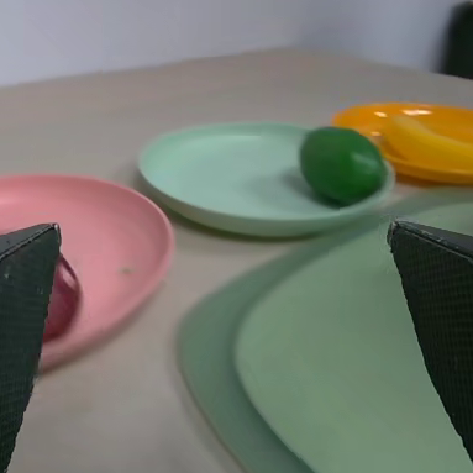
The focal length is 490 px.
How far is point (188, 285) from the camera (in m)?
0.271
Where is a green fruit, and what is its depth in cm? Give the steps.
Location: (342, 164)
Edges: (306, 180), (374, 146)
Size in pixels = √((374 - 306)² + (180 - 146)²) = 76 px
Actual size ≈ 5.3 cm
Depth = focal length · actual size / size in pixels = 490 · 5.3 / 76 = 34.2 cm
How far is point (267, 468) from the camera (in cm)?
17.2
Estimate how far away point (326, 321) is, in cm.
24.2
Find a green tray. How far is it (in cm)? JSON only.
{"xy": [210, 327], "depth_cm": 23.9}
